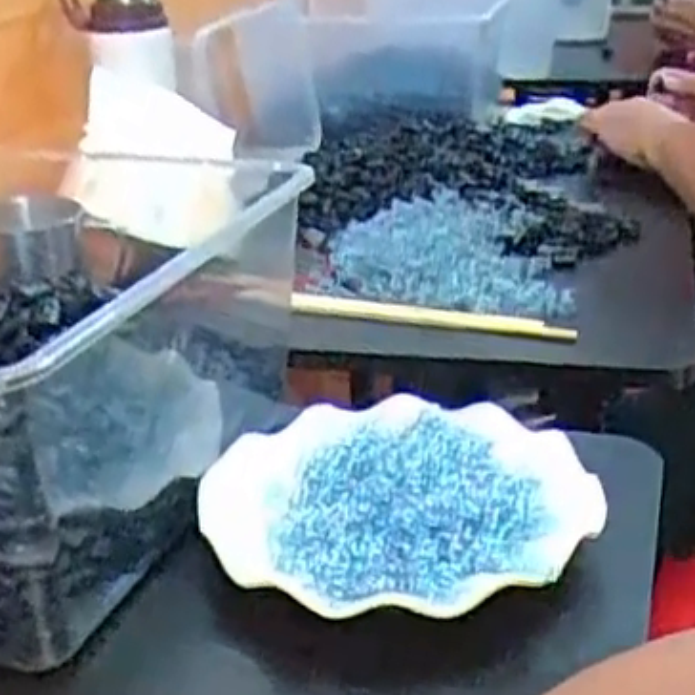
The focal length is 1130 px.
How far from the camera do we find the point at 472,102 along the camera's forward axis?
1369mm

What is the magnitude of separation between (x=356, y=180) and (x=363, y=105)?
0.324 m

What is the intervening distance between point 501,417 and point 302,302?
0.841ft

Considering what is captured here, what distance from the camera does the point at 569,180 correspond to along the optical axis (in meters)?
1.103

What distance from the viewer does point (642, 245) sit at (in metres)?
0.943

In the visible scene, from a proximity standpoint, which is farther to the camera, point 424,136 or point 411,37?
point 411,37

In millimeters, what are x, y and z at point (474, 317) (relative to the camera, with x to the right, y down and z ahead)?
(89, -21, 789)

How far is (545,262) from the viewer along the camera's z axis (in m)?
0.893

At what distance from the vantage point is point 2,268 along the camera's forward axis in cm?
78.2

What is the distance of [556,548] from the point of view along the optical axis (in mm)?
491

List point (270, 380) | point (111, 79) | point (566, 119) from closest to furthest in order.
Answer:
point (270, 380) → point (111, 79) → point (566, 119)

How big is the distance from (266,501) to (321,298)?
0.296m

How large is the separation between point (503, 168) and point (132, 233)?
0.399 metres

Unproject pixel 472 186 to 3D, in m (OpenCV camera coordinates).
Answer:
(0.114, -0.146, 1.025)

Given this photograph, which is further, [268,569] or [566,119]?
[566,119]

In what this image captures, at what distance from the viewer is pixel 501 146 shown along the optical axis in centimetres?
117.9

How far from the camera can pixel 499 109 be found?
4.328ft

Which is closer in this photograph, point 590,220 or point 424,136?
point 590,220

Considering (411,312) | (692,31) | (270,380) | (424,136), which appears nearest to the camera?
(270,380)

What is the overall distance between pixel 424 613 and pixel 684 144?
2.549 feet

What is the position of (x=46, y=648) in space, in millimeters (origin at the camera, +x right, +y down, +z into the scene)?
(-122, 123, 460)

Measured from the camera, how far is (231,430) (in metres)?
0.600

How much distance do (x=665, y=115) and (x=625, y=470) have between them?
0.669 metres
